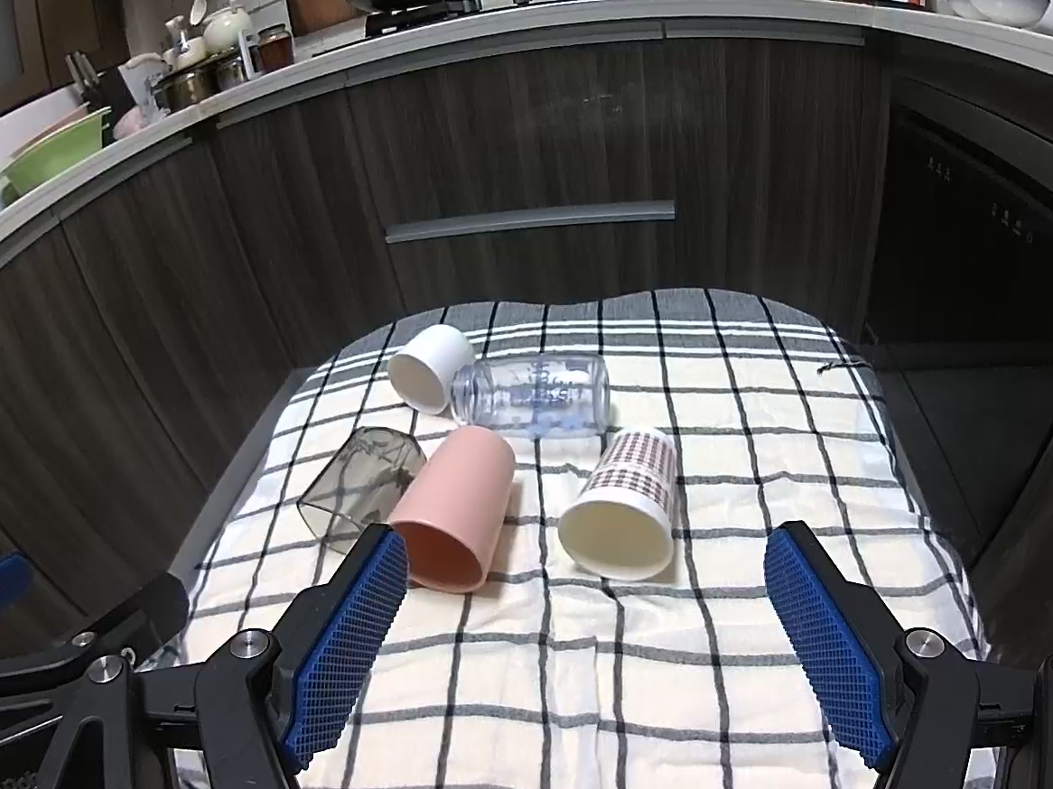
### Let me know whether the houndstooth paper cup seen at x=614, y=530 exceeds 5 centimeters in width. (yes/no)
Yes.

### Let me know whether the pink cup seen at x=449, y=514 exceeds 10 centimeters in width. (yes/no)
No.

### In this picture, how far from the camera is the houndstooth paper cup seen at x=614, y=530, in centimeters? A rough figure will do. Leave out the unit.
33

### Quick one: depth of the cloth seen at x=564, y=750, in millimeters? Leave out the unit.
259

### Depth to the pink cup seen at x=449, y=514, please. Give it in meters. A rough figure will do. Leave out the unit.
0.33

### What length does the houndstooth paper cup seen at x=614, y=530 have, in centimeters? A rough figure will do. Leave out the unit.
10

